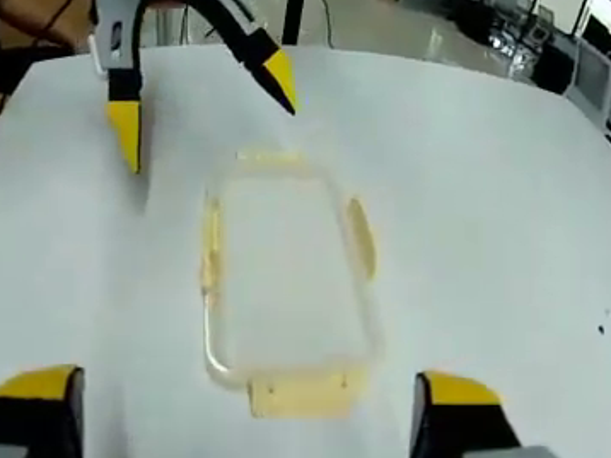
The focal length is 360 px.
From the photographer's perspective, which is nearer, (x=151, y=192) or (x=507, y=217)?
(x=151, y=192)

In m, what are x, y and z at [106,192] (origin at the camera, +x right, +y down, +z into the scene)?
(-0.154, -0.027, 0.247)

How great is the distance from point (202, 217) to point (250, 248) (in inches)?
1.70

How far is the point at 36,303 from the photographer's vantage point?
0.587 feet

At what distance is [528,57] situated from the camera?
3201 mm

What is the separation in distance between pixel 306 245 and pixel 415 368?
11.6 cm

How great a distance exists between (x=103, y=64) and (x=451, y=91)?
499 mm

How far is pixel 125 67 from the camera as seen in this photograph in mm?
194

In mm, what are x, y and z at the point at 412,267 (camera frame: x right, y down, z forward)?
(83, 30, 267)

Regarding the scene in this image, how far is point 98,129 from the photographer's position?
291 millimetres

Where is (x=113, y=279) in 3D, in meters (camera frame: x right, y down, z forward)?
(-0.122, 0.035, 0.206)

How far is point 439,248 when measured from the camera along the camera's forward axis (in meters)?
0.286

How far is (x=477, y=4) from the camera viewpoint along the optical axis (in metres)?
3.206

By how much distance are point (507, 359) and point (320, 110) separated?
0.307 metres

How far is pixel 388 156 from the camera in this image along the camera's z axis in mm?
350

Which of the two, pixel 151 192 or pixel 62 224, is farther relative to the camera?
pixel 151 192

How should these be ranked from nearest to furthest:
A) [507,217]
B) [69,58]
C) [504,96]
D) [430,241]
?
[430,241]
[507,217]
[69,58]
[504,96]

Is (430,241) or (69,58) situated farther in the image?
(69,58)

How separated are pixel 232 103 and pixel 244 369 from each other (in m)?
0.272

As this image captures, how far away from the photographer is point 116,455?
5.62 inches

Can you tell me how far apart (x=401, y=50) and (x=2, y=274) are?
115.62 inches

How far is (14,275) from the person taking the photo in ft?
0.603

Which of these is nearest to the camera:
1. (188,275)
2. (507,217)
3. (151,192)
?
(188,275)
